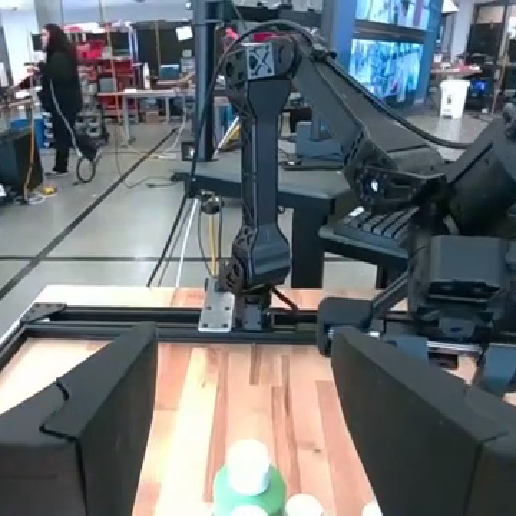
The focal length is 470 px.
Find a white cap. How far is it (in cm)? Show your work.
Pixel: (248, 460)
Edges: (228, 467), (270, 467)
Apparent span = 270 - 228 = 42 px
True span ~ 2.7 cm
Distance from the camera = focal length * true span / apparent span = 470 * 2.7 / 42 = 30.2 cm
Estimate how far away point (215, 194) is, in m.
1.153
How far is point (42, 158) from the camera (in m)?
5.038
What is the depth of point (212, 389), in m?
0.617
